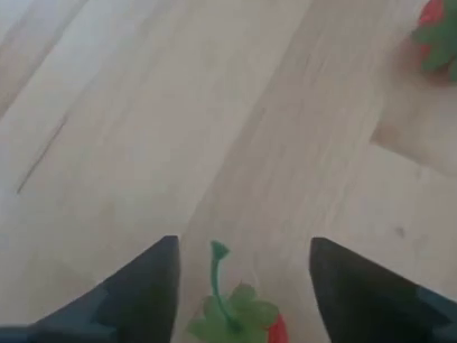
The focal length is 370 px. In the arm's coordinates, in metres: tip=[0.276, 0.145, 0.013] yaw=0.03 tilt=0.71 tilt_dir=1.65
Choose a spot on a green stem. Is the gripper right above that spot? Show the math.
Green stem: at (215, 274)
Going straight down, the gripper lands at: (236, 271)
Offset right in the picture: about -0.008 m
Offset up in the picture: about -0.002 m
Picture right, in the arm's axes = (cos(yaw), sin(yaw)) = (cos(0.03), sin(0.03)) = (1.000, 0.030)
Picture up, in the arm's axes = (-sin(yaw), cos(yaw)) = (-0.030, 1.000)
Move = offset right * picture right + offset up * picture up = -0.008 * (1.000, 0.030) + (-0.002) * (-0.030, 1.000) = (-0.008, -0.002) m
New position = tip + move = (0.276, 0.145) + (-0.008, -0.002) = (0.268, 0.143) m
Distance to move = sqrt((-0.008)^2 + (-0.002)^2) = 0.008 m
Lined up (within 0.02 m)? 0.008 < 0.02, so yes
